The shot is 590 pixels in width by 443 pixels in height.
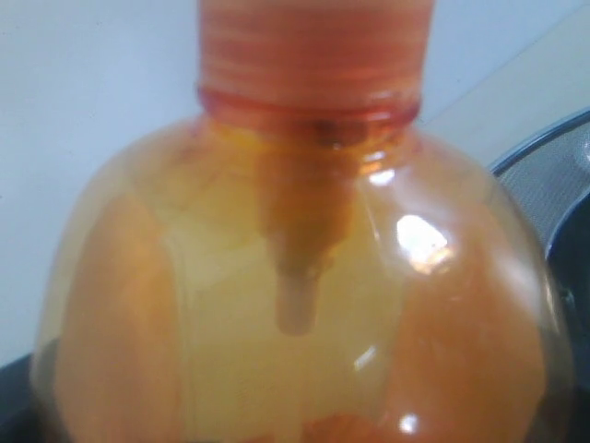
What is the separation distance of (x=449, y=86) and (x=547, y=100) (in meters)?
0.096

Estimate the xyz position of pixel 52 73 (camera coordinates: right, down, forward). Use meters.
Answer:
(-0.165, -0.087, 0.313)

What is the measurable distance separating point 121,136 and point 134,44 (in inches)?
2.67

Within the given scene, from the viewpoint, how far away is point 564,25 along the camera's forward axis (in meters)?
0.432

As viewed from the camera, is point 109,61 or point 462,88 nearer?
point 109,61

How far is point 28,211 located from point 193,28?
0.606 ft

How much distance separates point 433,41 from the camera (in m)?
0.417

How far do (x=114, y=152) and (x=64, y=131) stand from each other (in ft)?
0.121

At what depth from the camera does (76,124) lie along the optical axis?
1.090ft

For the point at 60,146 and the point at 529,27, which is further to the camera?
the point at 529,27

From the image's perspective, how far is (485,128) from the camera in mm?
378

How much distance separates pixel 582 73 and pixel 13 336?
508mm

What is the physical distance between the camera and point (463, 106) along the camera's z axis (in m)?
0.420

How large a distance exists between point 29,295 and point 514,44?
495 mm

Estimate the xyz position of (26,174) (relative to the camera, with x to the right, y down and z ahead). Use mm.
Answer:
(-194, -19, 334)

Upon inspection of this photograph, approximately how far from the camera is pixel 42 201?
345 mm

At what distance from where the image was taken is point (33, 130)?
32.4 centimetres

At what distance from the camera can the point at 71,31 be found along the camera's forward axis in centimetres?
30.7

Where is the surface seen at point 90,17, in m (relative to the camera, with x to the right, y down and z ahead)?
(-0.136, -0.123, 0.308)

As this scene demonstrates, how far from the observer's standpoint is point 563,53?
1.306ft
